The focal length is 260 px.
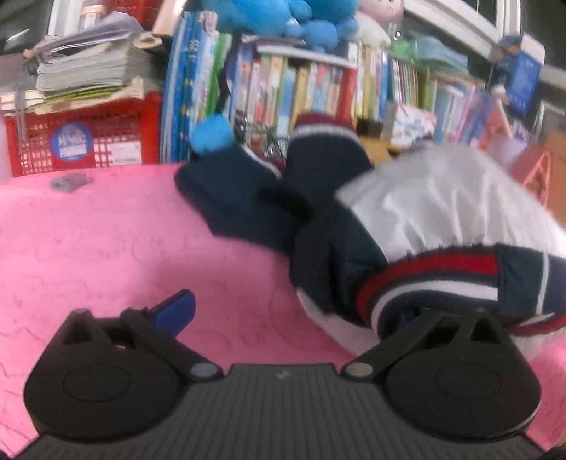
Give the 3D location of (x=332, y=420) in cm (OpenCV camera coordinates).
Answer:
(1.0, 3.9, 4.2)

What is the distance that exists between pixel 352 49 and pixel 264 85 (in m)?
0.215

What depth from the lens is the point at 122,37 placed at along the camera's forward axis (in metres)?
0.262

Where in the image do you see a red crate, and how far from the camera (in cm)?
(88, 141), 35.7 cm

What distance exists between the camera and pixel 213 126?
1.292 ft

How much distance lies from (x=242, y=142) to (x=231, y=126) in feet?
0.165

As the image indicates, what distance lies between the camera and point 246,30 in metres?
0.368

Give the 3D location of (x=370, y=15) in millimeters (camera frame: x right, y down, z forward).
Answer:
(201, -494, 437)

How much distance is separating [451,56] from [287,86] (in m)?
0.487

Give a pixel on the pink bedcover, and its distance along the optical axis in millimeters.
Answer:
[105,247], 229 millimeters

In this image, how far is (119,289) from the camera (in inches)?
7.49

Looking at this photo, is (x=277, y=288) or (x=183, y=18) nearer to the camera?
(x=277, y=288)

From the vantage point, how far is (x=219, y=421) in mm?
42

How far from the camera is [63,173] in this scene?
13.58 inches

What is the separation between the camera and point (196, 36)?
331 mm

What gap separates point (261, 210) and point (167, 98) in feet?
0.870

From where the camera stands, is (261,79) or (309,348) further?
(261,79)

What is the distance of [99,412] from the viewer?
35 millimetres
